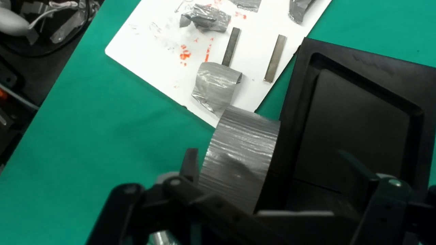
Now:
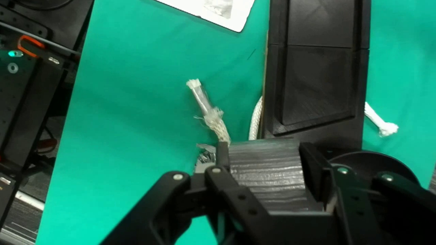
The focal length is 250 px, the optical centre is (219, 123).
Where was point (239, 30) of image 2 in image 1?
hidden
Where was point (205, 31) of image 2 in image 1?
[189, 125]
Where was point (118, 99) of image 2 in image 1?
[57, 188]
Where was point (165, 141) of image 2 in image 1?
out of view
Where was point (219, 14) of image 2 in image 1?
[210, 110]
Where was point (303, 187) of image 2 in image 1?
moved
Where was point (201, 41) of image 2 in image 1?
[181, 137]
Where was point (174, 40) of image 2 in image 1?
[147, 129]
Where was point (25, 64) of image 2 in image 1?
out of view
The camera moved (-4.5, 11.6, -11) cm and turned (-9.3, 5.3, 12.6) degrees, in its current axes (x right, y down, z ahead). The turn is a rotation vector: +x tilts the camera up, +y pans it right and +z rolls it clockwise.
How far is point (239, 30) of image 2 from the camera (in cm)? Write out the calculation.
In image 1: hidden, so can't triangulate
Depth ≈ 40.1 cm
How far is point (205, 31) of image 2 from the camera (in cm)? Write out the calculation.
In image 1: (189, 125)
Lens distortion: small
With the camera's turn undone = (189, 125) rotated by (9.3, -5.3, -12.6) degrees = (162, 93)
Parallax in y = 93 - 31 = 62 px
Pixels from centre = 93 - 123 = -30 px
Depth = (focal length · move down - pixels from centre · move ahead) / parallax = (250 · 11.6 - (-30) · (-11)) / 62 = (2900 - 330) / 62 = 2570 / 62 = 41.5 cm
